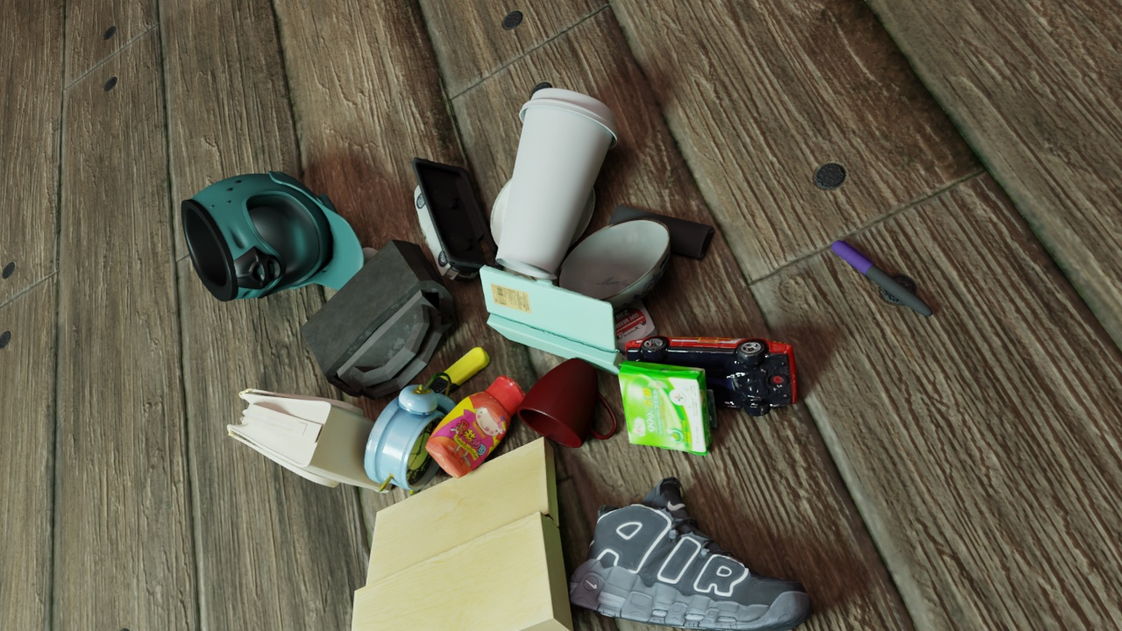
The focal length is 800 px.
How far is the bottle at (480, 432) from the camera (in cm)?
98.6
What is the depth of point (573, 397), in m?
0.909
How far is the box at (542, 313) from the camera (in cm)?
96.5
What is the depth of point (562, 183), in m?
0.969
